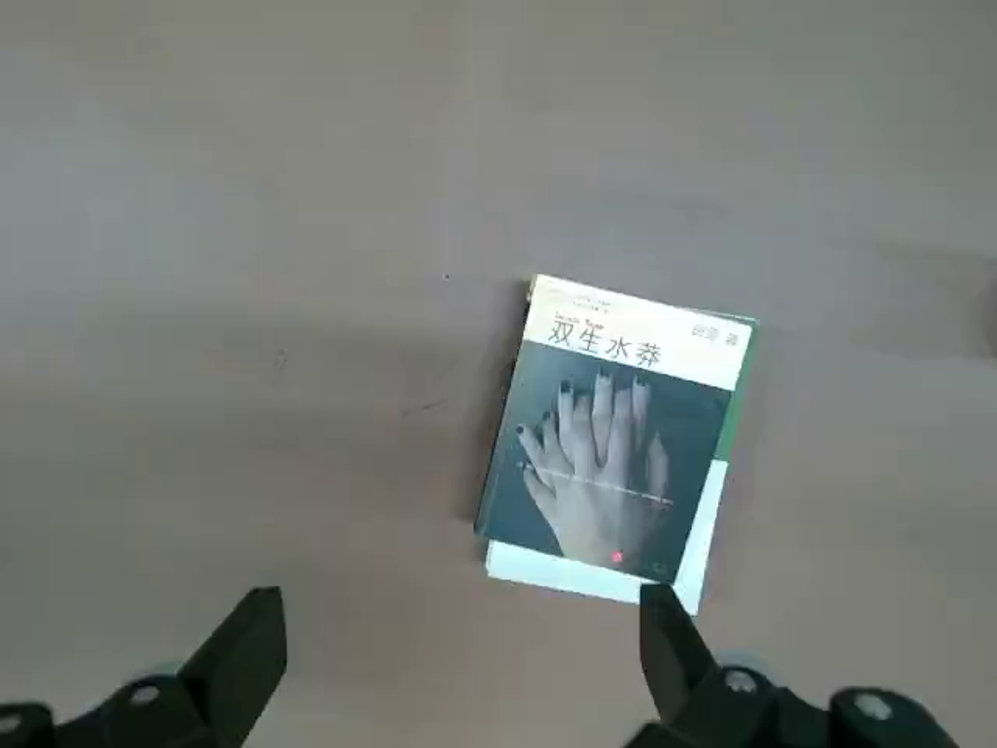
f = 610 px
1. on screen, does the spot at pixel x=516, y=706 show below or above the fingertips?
below
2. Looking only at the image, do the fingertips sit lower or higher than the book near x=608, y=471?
lower
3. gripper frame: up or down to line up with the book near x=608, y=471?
down
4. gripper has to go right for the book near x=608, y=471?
yes
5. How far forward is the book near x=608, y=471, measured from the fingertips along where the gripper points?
~31.0 cm
